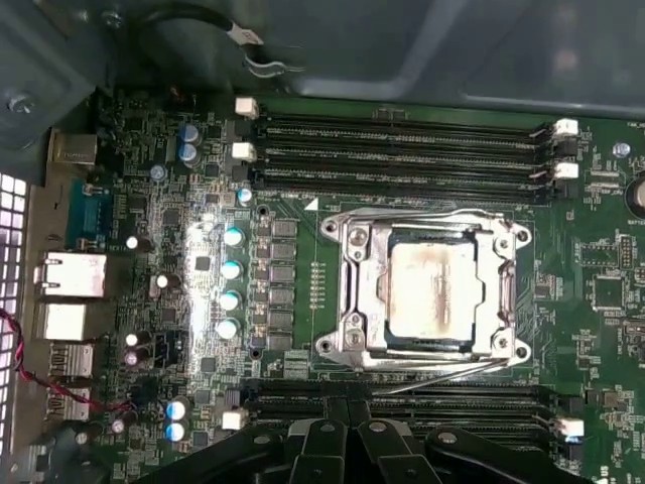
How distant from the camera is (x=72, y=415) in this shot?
0.16 meters

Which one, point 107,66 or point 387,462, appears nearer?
point 387,462

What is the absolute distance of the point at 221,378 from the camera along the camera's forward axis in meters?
0.18

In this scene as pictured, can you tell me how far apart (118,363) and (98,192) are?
0.261 ft

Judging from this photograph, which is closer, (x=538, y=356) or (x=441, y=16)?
(x=441, y=16)

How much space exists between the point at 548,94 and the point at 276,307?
162mm

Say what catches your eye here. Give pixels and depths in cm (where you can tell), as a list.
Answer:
- cpu (432, 292): 18.5 cm
- thin wire lever (443, 376)

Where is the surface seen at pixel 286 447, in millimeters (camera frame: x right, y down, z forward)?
(-9, 54, 107)

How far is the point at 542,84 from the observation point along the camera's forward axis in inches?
6.96

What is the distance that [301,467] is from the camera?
0.09 metres

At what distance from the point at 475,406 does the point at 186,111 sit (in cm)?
19.7

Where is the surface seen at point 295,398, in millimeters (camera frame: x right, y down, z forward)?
(-11, 69, 182)

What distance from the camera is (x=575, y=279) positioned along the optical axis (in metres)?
0.20

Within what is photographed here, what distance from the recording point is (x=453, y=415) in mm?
186

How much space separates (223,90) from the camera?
7.61 inches

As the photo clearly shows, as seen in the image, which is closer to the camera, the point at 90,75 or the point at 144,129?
the point at 90,75

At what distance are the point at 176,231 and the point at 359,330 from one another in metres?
0.10

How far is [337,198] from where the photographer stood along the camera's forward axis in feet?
0.63
